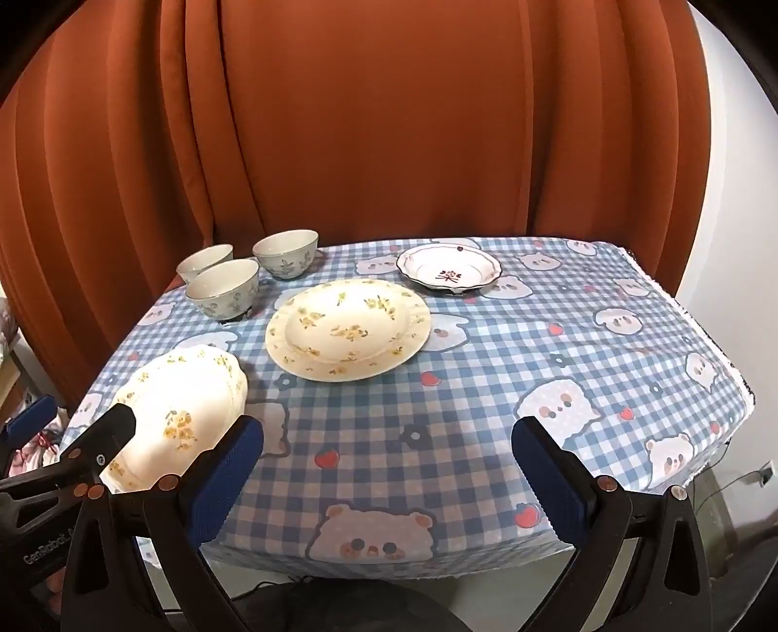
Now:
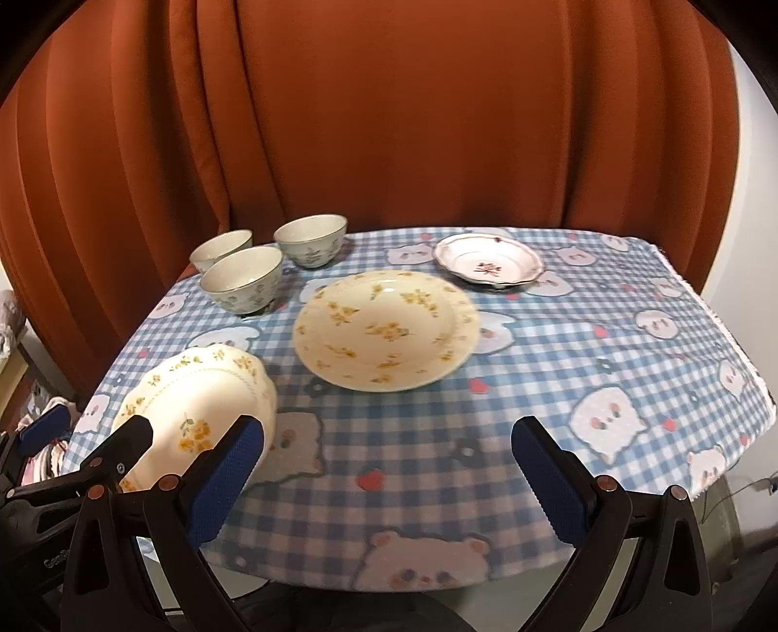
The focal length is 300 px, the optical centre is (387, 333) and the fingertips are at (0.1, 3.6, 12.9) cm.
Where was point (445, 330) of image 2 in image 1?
[400, 330]
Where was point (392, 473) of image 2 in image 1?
[346, 453]
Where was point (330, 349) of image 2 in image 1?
[297, 348]
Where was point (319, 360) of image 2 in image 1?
[286, 357]
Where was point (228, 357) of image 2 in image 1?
[209, 356]
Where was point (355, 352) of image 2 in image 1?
[319, 351]
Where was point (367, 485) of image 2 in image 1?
[324, 464]
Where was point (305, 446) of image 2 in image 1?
[272, 431]
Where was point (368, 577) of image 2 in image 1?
[322, 545]
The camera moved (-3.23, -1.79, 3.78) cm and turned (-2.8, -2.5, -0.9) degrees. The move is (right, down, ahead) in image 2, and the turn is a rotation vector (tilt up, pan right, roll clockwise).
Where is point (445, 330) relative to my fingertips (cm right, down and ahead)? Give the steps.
Match in image 1: (400, 330)
Lens distortion: small
Corrected for the turn = (400, 330) rotated by (2.8, 2.5, 0.9) degrees = (413, 316)
Disparity in x = 413 − 445 = -32 px
Pixels from centre = 413 − 387 = 26 px
Depth = (focal length × move right − pixels from centre × move ahead) ÷ disparity = (300 × (-3.23) − 26 × 3.78) ÷ (-32) = (-969 − 98.28) ÷ (-32) = -1067.28 ÷ (-32) = 33.4 cm
Right of the camera = (x − centre x) × depth ÷ focal length = (445 − 387) × 33.4 ÷ 300 = 6.5 cm
Down from the camera = (y − centre y) × depth ÷ focal length = (330 − 333) × 33.4 ÷ 300 = -0.3 cm
Offset = (right, down, depth) − fingertips = (6.5, -0.3, 33.4) − (0.1, 3.6, 12.9) = (6.4, -3.9, 20.5) cm
Would closing now pinch that exact spot? no
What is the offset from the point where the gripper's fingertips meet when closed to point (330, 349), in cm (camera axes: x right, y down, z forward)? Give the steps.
Match in image 1: (297, 348)
Lens distortion: too large to triangulate
Estimated depth ≈ 31.9 cm
Right of the camera = (x − centre x) × depth ÷ focal length = (330 − 387) × 31.9 ÷ 300 = -6.1 cm
Down from the camera = (y − centre y) × depth ÷ focal length = (349 − 333) × 31.9 ÷ 300 = 1.7 cm
Offset = (right, down, depth) − fingertips = (-6.1, 1.7, 31.9) − (0.1, 3.6, 12.9) = (-6.2, -1.9, 19.0) cm
Would closing now pinch that exact spot? no
